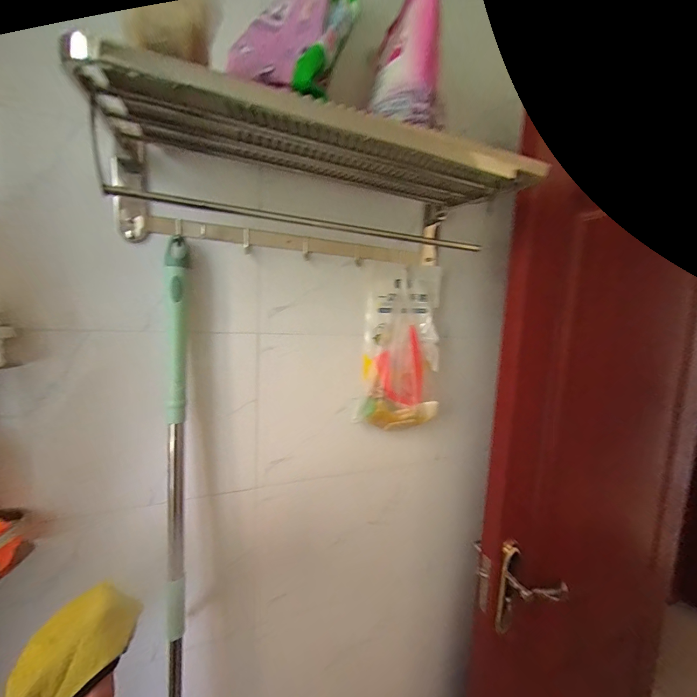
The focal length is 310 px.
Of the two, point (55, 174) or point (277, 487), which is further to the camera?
point (277, 487)

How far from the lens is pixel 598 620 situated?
2.896 feet

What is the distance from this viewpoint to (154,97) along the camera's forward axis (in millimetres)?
328

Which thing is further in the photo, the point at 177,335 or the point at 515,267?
the point at 515,267

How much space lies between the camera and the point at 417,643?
32.47 inches

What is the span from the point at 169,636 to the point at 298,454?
13.49 inches

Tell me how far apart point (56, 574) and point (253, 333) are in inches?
19.85

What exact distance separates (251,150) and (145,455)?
0.535 m

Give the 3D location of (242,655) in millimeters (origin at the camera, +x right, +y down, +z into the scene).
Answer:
(-215, 624, 633)

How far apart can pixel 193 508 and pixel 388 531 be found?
42.1 centimetres

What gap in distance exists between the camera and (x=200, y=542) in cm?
57.5

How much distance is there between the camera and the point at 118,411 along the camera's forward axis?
0.525 metres

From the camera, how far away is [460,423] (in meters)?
0.745

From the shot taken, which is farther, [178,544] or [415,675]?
[415,675]

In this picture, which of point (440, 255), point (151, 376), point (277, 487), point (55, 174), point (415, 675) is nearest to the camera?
point (55, 174)

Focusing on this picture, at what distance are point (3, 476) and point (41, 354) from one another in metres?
0.192

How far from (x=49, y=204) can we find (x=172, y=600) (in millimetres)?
652

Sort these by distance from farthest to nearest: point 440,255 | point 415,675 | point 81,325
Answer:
point 415,675 → point 440,255 → point 81,325

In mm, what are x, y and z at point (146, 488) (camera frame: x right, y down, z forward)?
(-352, 244, 544)

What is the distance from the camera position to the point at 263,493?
1.987ft

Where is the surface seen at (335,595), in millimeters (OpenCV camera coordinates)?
(-29, 540, 681)

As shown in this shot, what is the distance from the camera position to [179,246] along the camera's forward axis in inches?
19.13

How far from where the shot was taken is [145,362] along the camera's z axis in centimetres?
51.6
